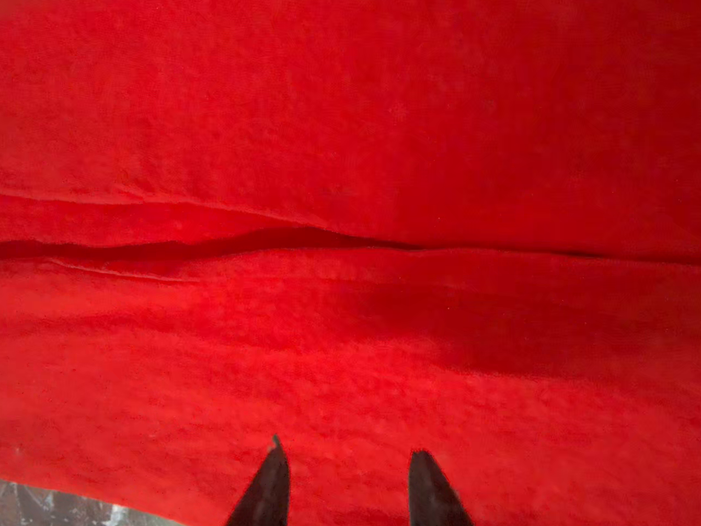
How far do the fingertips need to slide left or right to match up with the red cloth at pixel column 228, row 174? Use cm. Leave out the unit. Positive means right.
-3.8

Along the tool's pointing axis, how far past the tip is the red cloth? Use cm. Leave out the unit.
6.1

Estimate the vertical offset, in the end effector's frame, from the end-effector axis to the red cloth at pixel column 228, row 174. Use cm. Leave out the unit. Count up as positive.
5.4

